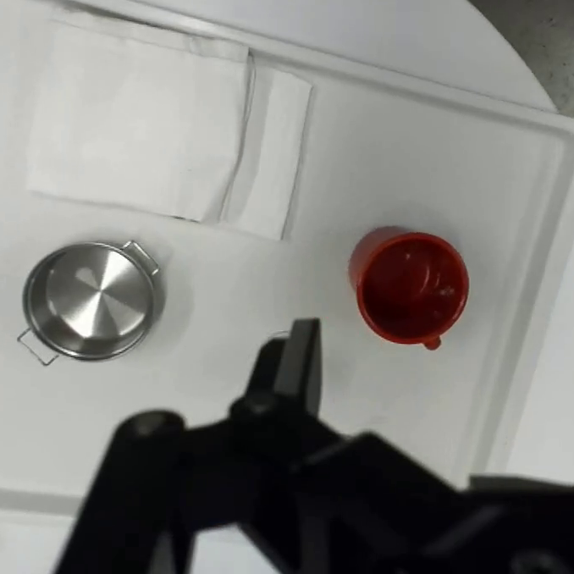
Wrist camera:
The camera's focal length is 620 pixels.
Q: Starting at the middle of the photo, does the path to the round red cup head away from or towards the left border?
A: away from
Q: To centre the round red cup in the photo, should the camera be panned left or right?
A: right
